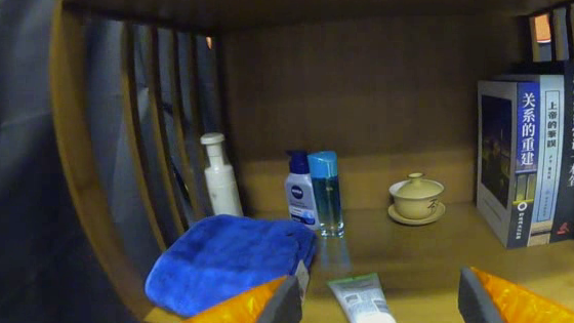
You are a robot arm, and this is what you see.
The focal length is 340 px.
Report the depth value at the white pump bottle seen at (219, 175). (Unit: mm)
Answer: The camera is 496mm from the white pump bottle seen at (219, 175).
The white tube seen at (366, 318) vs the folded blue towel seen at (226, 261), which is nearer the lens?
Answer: The white tube is closer to the camera.
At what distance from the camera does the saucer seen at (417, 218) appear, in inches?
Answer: Looks like 18.3in.
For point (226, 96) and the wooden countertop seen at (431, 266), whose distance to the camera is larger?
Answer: Point (226, 96) is deeper.
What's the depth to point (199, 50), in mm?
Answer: That's 500mm.
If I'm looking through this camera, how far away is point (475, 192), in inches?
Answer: Point (475, 192) sits about 20.1in away.
